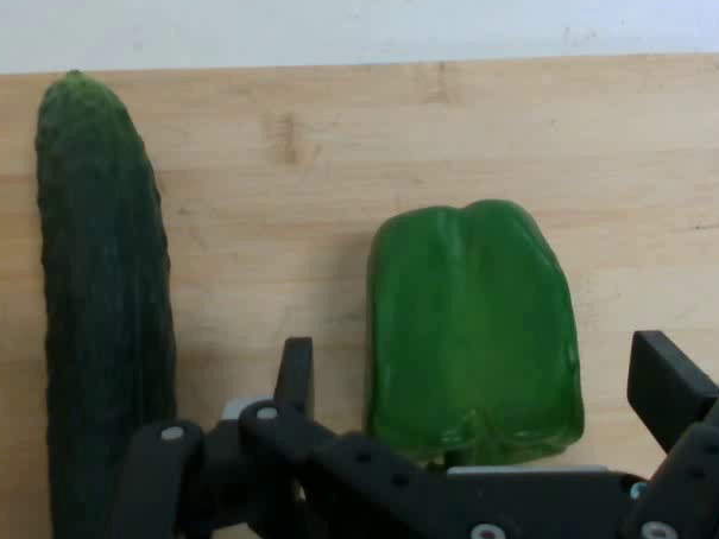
closest to lens, the long dark cucumber seen at column 101, row 310 or the spot at column 287, row 230 = long dark cucumber seen at column 101, row 310
closest to lens, the spot at column 624, row 19 or the green bell pepper seen at column 473, row 330 = green bell pepper seen at column 473, row 330
closest to lens, the spot at column 407, row 417 or the spot at column 30, row 156 = spot at column 407, row 417
